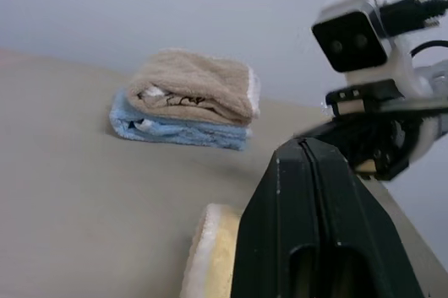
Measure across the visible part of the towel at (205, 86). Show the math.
True size ≈ 15.4 cm
Opposite edges: (131, 78), (258, 93)
Apparent size = √((258 - 131)² + (93 - 78)²) = 128 px
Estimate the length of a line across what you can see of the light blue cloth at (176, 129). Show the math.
True size ≈ 15.6 cm
Opposite edges: (111, 109), (239, 150)
Apparent size = √((239 - 111)² + (150 - 109)²) = 134 px
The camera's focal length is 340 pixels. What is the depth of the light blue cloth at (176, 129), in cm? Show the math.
Depth = focal length × true size / apparent size = 340 × 15.6 / 134 = 39.6 cm
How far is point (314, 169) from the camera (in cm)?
7.4
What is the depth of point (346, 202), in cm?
6.5
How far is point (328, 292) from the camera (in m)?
0.063
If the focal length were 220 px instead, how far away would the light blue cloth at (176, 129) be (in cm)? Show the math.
Depth = focal length × true size / apparent size = 220 × 15.6 / 134 = 25.6 cm
